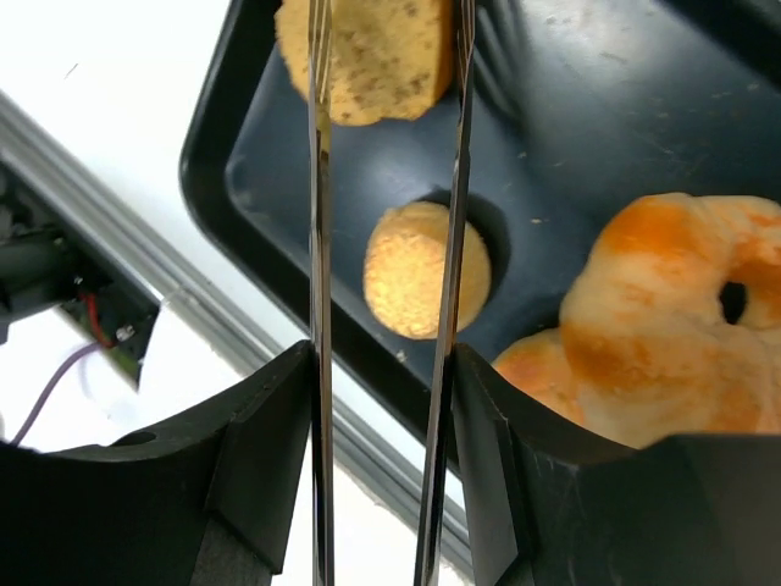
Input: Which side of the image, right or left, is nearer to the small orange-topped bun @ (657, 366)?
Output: Right.
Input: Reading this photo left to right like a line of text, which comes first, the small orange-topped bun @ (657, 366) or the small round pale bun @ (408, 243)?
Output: The small round pale bun.
